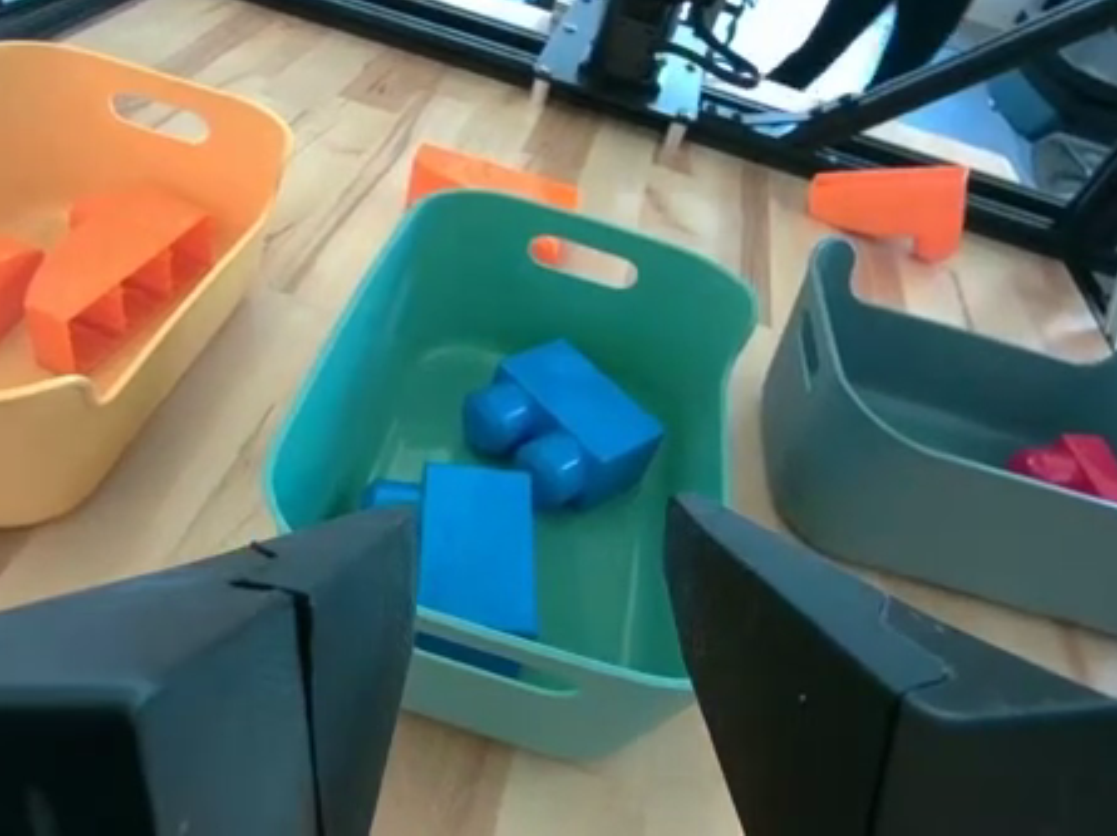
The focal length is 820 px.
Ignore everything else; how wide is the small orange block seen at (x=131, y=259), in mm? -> 48 mm
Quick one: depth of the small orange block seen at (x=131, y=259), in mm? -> 337 mm
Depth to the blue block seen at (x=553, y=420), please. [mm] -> 326 mm
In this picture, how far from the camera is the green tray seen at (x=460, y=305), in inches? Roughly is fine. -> 14 in
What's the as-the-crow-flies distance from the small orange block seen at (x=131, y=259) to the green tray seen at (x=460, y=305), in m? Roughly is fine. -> 0.14 m
